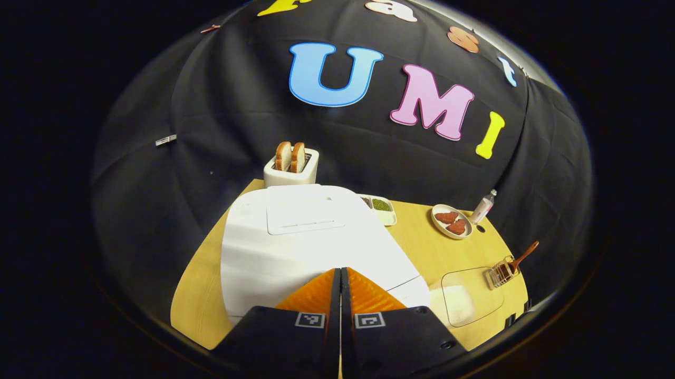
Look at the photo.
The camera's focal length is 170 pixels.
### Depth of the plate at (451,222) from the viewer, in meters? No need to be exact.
0.56 meters

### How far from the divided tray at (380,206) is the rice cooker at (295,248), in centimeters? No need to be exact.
46 centimeters

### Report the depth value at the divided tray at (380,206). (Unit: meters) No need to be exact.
0.59 meters

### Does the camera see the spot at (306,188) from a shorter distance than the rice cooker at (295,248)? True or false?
false

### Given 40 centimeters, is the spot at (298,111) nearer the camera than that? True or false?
false

